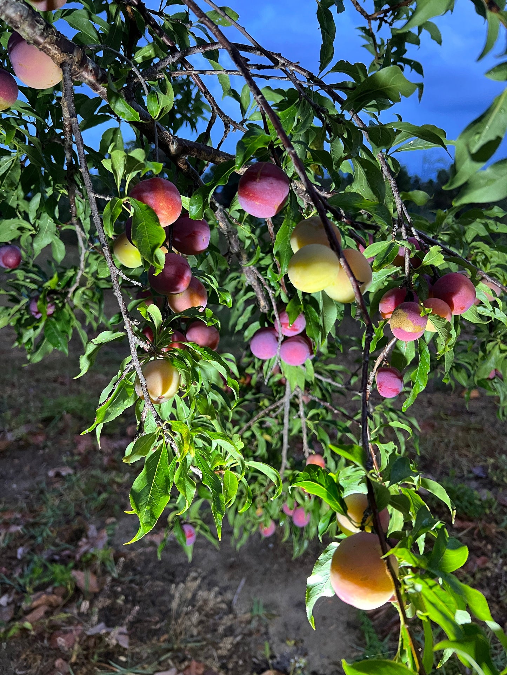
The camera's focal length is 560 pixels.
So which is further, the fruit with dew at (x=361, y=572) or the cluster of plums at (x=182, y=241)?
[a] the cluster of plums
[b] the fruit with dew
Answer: [a]
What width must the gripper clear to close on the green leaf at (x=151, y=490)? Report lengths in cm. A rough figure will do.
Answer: 3 centimeters
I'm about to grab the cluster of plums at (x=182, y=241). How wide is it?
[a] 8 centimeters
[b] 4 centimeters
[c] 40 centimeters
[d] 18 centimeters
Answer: [a]
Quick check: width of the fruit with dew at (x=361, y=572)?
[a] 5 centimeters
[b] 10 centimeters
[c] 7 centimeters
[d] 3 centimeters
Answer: [a]
